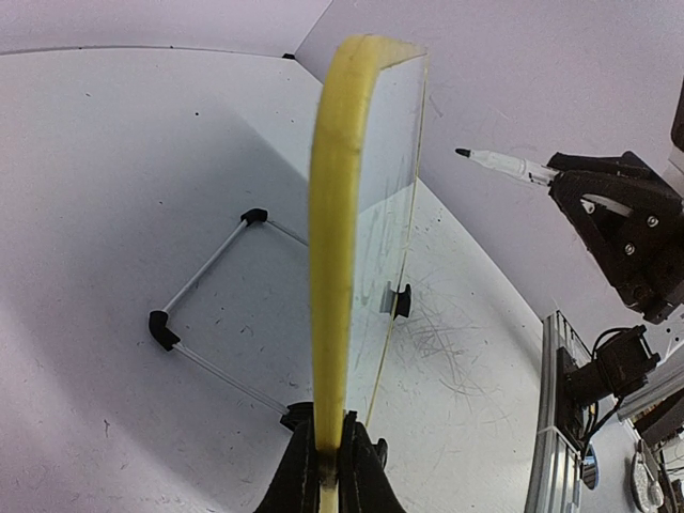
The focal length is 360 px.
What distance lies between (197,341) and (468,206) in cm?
55.5

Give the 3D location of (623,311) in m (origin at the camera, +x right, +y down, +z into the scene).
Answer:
(0.546, 0.116, 0.526)

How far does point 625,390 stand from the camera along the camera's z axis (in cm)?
36.3

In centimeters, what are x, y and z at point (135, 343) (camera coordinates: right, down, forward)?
(-11.7, 5.5, 18.8)

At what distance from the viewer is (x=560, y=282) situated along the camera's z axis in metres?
0.583

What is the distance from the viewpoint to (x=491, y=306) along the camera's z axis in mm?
492

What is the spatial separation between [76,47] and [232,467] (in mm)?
499

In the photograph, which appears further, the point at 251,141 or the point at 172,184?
the point at 251,141

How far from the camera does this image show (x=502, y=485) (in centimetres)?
28.0

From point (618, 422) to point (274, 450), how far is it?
0.809m

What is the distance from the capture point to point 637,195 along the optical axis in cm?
14.1

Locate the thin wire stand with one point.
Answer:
(204,266)

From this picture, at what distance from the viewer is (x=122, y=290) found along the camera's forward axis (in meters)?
0.203

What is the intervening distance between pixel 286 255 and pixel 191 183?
106mm

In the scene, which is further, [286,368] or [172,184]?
[172,184]

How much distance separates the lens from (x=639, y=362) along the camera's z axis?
35.0cm

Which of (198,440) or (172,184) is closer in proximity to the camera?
(198,440)

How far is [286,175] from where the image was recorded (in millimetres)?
389

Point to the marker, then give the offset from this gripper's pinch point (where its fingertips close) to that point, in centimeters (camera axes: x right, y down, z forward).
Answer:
(504, 165), offset (8.3, -9.3, 6.7)
